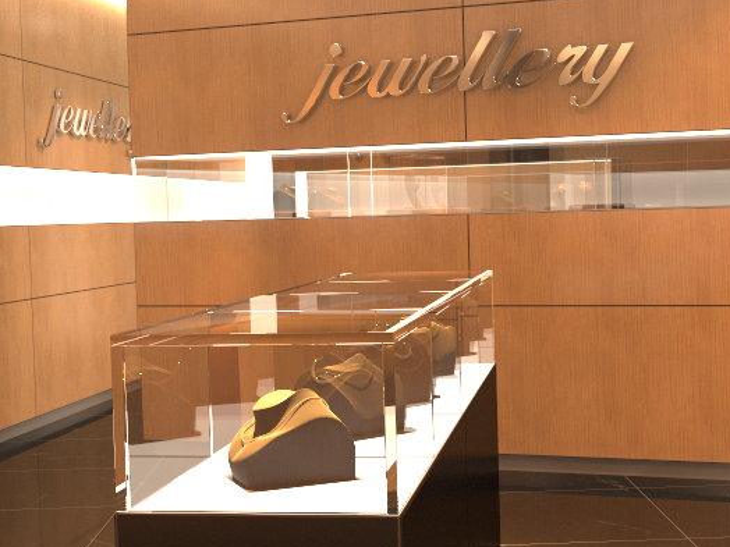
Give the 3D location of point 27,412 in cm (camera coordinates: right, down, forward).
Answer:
(-233, 96, 862)

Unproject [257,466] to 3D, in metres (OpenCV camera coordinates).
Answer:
(-0.22, 0.40, 2.55)

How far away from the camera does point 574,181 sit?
6.66 meters

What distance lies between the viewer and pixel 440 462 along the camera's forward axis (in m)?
3.14

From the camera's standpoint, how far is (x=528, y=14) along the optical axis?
670 cm

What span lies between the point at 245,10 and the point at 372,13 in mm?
801

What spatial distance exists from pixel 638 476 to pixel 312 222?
234cm

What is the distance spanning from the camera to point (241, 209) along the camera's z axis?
739 cm

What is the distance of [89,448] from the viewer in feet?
26.3

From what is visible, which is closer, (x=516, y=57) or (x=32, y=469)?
(x=516, y=57)

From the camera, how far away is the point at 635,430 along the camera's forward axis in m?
6.61

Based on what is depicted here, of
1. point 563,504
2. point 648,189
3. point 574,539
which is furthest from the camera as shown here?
point 648,189

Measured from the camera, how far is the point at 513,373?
6.84m

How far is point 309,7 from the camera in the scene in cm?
716

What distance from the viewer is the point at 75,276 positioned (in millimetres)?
9460

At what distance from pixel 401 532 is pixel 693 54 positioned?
4536 mm

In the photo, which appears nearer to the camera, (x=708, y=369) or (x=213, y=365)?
(x=213, y=365)

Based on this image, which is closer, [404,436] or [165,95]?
[404,436]

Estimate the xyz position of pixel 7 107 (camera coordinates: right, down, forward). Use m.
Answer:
(-2.41, -1.12, 8.42)

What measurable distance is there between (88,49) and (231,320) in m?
7.40

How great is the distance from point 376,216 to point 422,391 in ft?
13.9

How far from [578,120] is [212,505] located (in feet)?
14.8

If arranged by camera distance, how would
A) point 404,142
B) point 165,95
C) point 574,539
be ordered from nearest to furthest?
point 574,539 → point 404,142 → point 165,95
